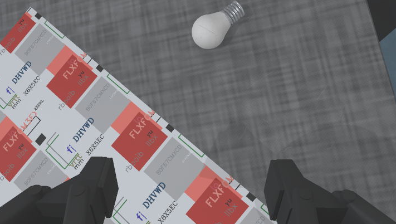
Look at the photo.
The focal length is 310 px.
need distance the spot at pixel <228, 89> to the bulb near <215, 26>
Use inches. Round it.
They're about 2 inches apart.
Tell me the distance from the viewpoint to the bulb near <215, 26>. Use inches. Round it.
About 9 inches from the camera.
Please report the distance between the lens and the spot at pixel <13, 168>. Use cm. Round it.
Close to 26 centimeters.
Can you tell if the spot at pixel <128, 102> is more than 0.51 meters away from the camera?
No
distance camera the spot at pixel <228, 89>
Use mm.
244 millimeters, roughly.
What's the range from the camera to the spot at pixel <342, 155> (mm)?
Somewhere near 225 millimeters.
